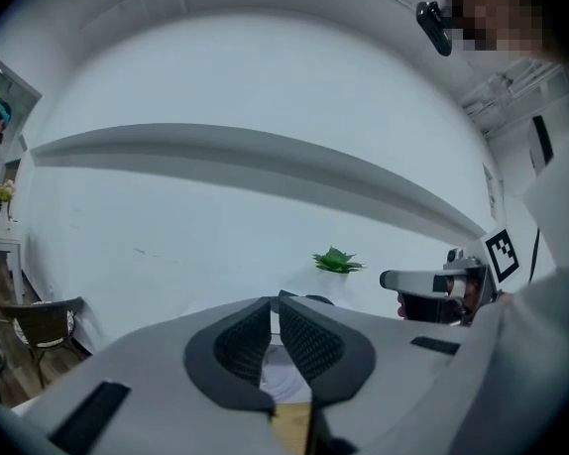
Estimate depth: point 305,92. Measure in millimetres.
Around 455 mm.
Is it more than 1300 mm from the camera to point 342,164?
No.
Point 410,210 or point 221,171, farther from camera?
Point 410,210.
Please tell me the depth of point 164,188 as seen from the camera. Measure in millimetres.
Around 510 mm.
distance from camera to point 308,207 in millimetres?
Around 593 mm.
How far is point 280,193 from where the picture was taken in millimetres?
Around 578 mm.
